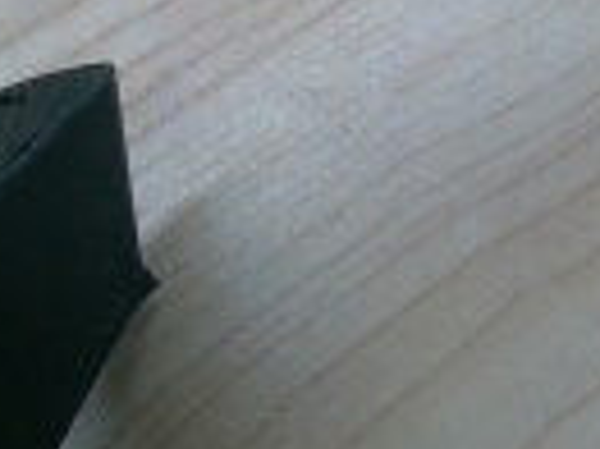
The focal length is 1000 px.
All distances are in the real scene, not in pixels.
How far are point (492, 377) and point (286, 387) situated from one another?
21mm

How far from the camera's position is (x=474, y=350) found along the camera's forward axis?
0.340ft

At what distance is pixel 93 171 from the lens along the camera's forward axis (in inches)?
3.46

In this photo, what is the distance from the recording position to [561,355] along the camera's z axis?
0.102m

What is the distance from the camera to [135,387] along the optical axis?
10.8cm

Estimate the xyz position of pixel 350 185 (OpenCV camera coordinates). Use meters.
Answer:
(0.006, -0.004, 0.112)

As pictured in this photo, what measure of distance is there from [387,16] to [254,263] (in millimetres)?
34

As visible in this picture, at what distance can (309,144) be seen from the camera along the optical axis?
114mm

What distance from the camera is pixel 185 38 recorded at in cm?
12.1

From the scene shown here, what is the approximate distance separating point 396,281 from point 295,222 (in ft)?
0.043

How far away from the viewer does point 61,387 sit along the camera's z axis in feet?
0.272

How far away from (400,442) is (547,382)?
0.016 meters

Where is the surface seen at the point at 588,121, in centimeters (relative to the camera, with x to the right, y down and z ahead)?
(3.3, -1.2, 11.0)

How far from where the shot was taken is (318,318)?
0.352 feet

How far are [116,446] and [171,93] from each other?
4.0 cm

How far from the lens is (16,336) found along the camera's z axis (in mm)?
75

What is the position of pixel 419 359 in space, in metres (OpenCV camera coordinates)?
(0.013, 0.014, 0.104)
